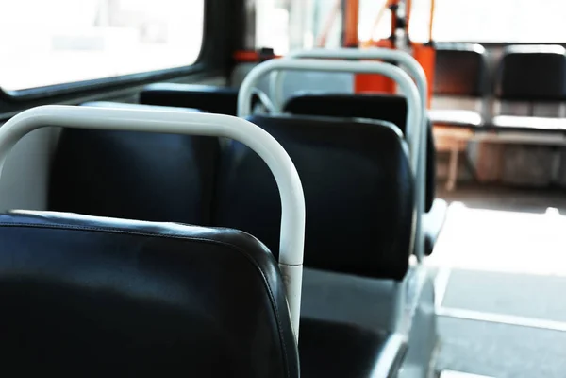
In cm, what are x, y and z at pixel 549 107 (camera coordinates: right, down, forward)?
(190, -58, 505)

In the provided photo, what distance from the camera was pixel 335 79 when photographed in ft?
12.3

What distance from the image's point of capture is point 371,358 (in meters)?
1.40

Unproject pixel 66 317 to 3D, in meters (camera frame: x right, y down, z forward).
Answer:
(-0.25, 0.15, 0.82)

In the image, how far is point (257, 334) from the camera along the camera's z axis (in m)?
0.79

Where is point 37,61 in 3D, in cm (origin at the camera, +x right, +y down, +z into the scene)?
(-72, -37, 208)

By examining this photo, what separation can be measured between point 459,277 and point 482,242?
0.57 metres

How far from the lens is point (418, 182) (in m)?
2.09

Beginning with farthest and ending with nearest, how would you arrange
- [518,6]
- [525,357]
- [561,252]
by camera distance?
[518,6]
[561,252]
[525,357]

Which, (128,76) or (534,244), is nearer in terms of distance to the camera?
(128,76)

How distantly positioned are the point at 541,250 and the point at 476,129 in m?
1.32

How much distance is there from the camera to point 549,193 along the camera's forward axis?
15.7 ft

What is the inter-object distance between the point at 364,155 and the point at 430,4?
2708 mm

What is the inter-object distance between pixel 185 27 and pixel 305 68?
4.88ft

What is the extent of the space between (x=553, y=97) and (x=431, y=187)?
9.76ft

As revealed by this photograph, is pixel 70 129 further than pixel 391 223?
Yes

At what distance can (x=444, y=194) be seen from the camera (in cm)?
468

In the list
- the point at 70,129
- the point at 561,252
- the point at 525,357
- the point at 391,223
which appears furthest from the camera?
the point at 561,252

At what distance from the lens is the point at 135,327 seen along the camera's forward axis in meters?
0.80

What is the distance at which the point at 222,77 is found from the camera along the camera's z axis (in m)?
3.70

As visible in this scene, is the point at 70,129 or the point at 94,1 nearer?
the point at 70,129

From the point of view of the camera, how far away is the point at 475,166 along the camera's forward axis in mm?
5113

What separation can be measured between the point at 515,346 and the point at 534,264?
988 mm
